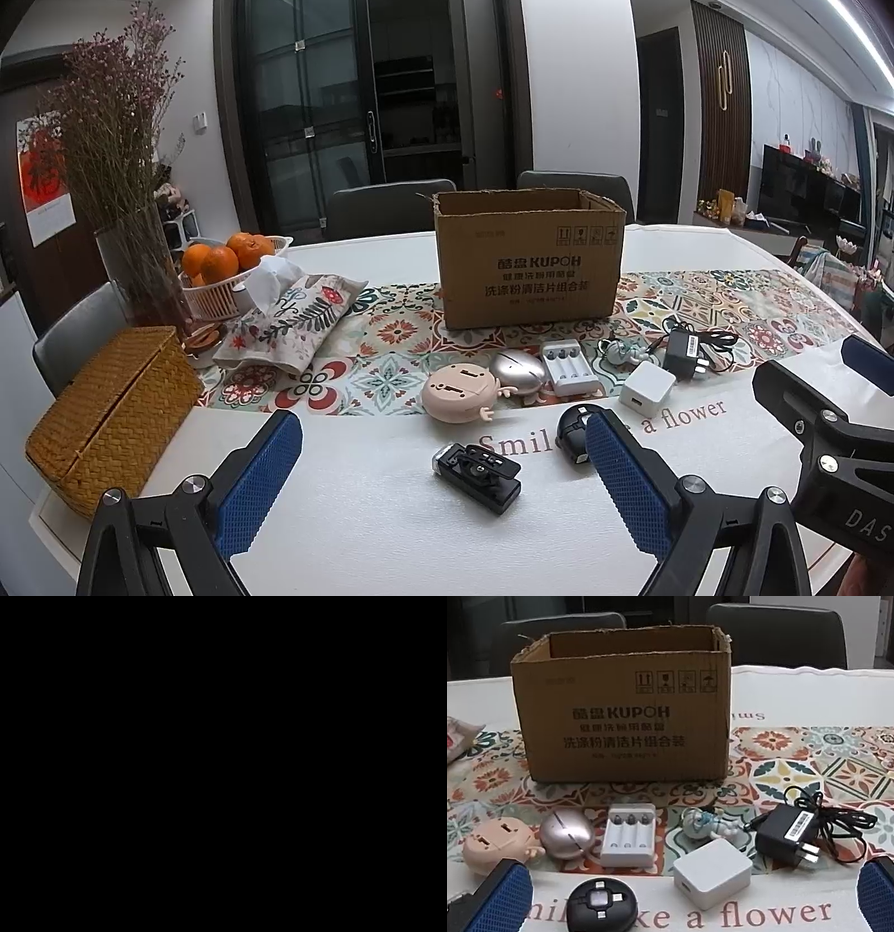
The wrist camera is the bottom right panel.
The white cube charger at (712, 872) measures 5.9 centimetres across.
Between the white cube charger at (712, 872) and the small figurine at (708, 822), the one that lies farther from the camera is the small figurine.
